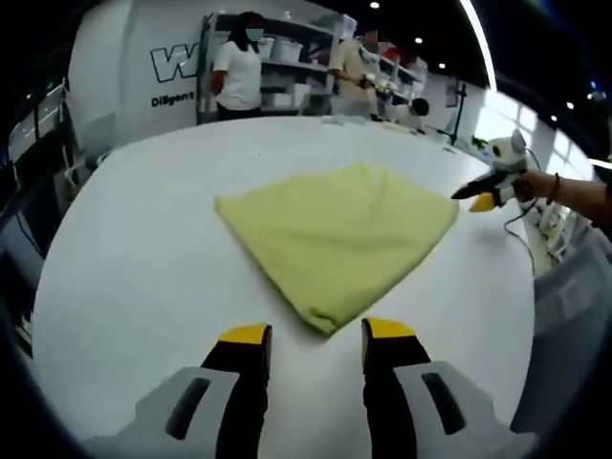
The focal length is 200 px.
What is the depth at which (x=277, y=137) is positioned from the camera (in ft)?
1.87

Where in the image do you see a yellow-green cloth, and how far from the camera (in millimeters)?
(335, 234), 219 millimeters

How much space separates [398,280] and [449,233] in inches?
6.07

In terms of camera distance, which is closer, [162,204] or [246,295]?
[246,295]

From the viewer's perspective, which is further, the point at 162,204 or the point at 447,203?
the point at 447,203

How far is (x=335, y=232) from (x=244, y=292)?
115 millimetres

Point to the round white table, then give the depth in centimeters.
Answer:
[143, 249], 16.9 centimeters

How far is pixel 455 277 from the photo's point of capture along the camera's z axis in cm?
18.5

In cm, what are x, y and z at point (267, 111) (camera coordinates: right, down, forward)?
(-46.3, -126.8, 189.7)

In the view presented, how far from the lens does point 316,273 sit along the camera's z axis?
17.4 centimetres

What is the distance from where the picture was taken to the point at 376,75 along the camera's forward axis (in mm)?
1269

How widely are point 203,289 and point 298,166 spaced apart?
29.3cm

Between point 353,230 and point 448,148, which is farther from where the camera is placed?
point 448,148

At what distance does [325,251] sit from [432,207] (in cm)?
24.1

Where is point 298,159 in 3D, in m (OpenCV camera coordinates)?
(-0.024, -0.149, 0.415)

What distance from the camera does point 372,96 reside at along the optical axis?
1314mm

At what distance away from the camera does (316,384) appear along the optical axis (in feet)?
0.34

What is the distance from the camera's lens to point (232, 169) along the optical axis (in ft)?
1.13

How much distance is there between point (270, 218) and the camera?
0.758 feet
